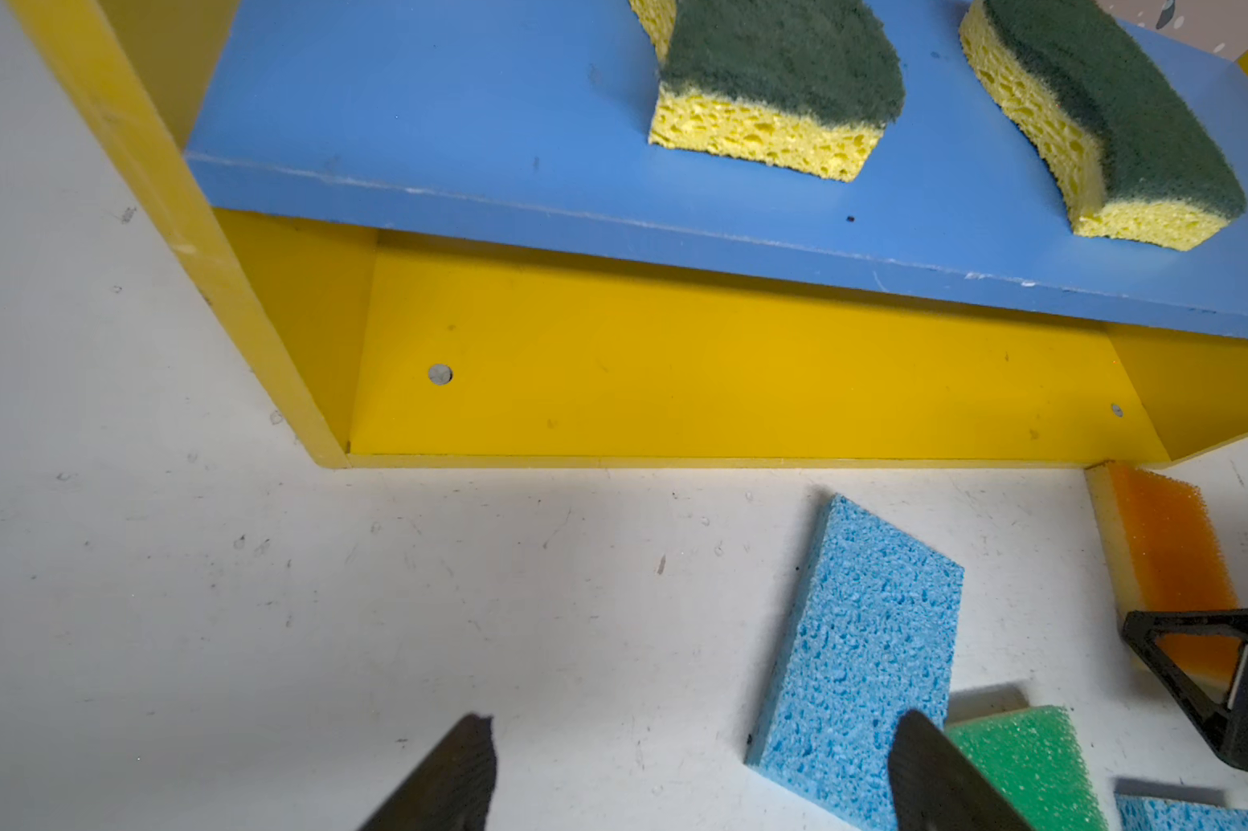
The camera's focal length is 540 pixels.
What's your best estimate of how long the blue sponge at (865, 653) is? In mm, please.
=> Probably 120 mm.
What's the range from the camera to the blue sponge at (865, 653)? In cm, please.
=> Somewhere near 23.9 cm.
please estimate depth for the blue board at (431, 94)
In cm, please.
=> That's 12.4 cm.
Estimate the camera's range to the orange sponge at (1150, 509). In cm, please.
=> It's 33.1 cm away.
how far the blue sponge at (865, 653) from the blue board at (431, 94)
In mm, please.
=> My estimate is 243 mm.
